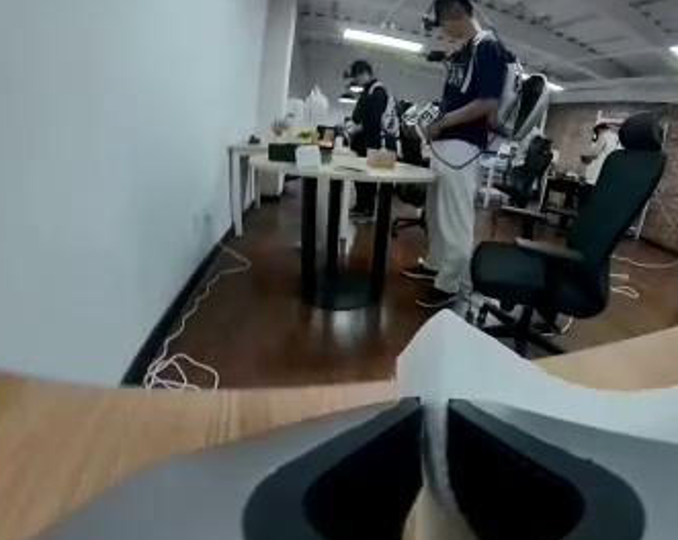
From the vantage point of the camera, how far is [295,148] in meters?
1.33

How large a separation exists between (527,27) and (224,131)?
4.22 m

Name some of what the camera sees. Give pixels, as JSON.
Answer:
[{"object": "desk", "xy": [324, 174]}]

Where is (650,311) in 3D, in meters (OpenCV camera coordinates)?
(2.222, 0.358, 1.511)

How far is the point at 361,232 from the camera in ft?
9.28

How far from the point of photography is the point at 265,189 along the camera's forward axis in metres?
3.62

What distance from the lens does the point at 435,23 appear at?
4.189 ft

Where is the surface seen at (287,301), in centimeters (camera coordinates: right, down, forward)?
(-27.8, 17.1, 172.0)

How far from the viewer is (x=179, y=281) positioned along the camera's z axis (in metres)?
1.59

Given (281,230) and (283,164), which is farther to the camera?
(281,230)

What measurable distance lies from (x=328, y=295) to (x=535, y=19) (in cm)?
455.2

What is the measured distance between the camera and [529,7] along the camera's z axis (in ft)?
8.56

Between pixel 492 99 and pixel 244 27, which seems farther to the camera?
pixel 244 27

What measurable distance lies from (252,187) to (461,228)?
245.0cm

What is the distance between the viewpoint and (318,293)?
179.2 centimetres

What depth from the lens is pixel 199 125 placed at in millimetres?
1692

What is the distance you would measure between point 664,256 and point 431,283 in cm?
373.6

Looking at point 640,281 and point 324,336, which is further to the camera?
point 640,281
